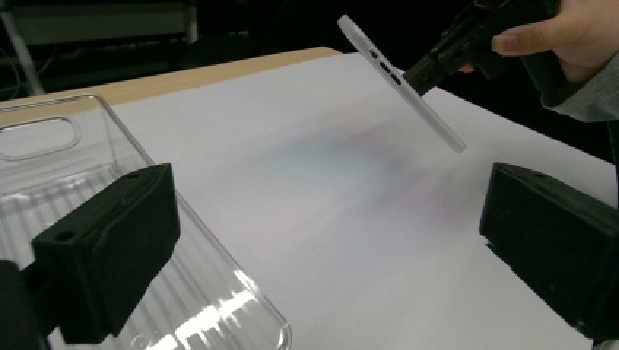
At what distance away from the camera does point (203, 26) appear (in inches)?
85.31

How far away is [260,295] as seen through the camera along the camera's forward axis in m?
0.152

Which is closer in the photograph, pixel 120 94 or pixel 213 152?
pixel 213 152

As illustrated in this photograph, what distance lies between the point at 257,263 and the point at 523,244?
0.203 metres

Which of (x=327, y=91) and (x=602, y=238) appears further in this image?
(x=327, y=91)

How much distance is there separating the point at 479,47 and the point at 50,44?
2.005 meters

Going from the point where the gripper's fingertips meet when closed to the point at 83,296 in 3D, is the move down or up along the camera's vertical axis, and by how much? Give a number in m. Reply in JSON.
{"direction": "down", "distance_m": 0.021}

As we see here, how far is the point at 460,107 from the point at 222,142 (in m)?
0.421

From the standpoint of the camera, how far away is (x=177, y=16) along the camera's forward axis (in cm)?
162.3

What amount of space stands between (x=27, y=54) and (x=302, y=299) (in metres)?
1.630

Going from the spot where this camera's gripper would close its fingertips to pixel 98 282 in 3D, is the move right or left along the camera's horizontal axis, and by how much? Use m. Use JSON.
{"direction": "left", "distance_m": 0.051}

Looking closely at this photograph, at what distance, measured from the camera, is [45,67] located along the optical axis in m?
1.598

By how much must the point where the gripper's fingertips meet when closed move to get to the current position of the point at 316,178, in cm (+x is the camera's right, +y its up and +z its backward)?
(-0.2, -0.2, -22.8)

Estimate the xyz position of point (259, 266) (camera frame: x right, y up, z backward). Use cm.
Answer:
(-3.9, -7.2, -24.8)

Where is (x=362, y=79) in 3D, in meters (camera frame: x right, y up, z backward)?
(0.097, 0.172, -0.571)

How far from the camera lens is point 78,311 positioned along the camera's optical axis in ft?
0.198

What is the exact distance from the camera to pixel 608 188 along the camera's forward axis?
0.424 metres

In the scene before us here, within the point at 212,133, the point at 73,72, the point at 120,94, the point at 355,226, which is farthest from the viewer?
the point at 73,72

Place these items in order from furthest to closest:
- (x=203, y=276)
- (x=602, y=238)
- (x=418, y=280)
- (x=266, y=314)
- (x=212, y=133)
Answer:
(x=212, y=133) → (x=418, y=280) → (x=203, y=276) → (x=266, y=314) → (x=602, y=238)

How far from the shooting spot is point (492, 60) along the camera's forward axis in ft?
0.911

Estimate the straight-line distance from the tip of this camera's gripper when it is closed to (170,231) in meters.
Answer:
0.056

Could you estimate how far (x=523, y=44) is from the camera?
242mm

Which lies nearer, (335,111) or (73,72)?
(335,111)

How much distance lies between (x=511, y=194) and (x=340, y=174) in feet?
0.893

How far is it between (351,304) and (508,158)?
0.347 m

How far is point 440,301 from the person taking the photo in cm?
25.1

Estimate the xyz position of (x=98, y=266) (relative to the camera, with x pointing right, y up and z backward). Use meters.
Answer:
(-0.041, -0.018, -0.061)
